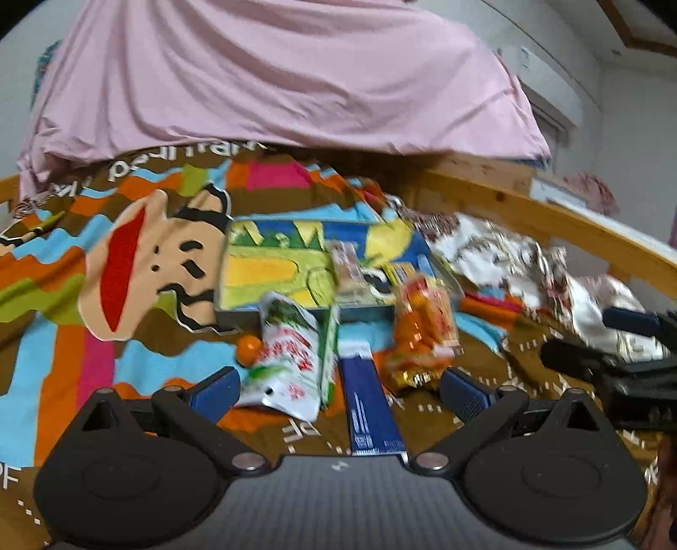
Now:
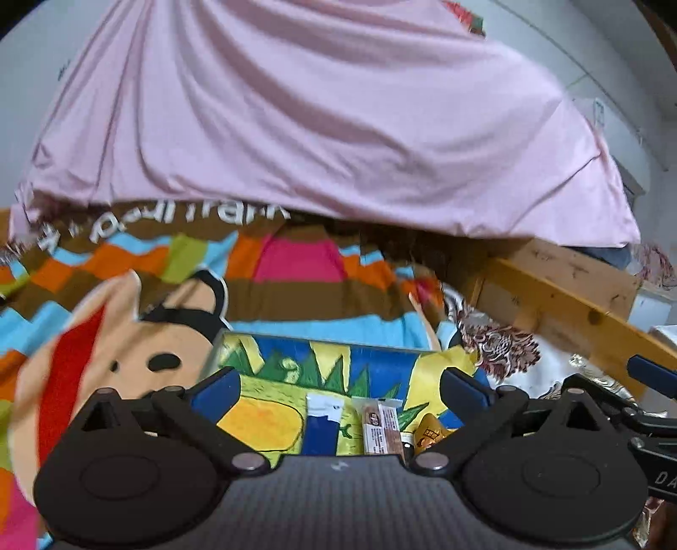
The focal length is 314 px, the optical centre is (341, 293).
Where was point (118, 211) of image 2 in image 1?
[127, 158]
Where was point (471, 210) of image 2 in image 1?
[401, 134]
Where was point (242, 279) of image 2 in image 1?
[239, 187]
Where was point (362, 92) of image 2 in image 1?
[313, 55]
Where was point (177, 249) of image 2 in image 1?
[188, 173]
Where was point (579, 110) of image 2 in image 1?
[498, 57]
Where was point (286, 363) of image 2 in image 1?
[278, 236]
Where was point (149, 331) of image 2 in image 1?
[179, 225]
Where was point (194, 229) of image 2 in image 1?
[194, 161]
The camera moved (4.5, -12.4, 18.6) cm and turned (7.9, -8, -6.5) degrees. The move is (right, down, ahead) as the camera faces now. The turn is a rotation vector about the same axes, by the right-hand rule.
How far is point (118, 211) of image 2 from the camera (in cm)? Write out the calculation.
In image 1: (127, 158)
Lens distortion: too large to triangulate
Depth ≈ 47.4 cm
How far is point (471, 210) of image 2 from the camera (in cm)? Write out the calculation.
In image 1: (401, 134)
Lens distortion: too large to triangulate
Depth ≈ 56.6 cm
